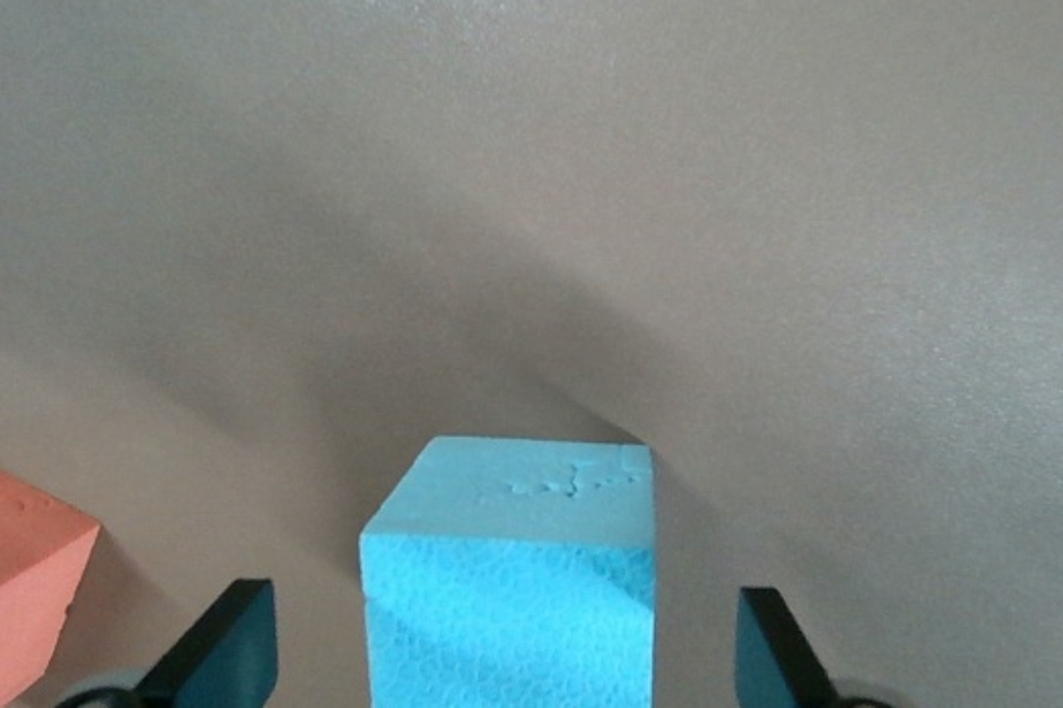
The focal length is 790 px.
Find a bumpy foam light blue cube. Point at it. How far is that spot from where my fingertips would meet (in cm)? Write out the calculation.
Where the fingertips would meet: at (507, 626), depth ≈ 16.4 cm
Bumpy foam light blue cube: at (507, 555), depth ≈ 15.2 cm
Ahead = object depth − fingertip depth = 15.2 − 16.4 = -1.2 cm
Right of the fingertips ≈ 0.1 cm
Down from the fingertips ≈ -1.9 cm
Straight-line distance = √(ahead² + right² + down²) = √((-1.2)² + 0.1² + (-1.9)²) = 2.2 cm
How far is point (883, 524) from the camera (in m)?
0.208
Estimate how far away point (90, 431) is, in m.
0.225
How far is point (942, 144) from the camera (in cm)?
18.6
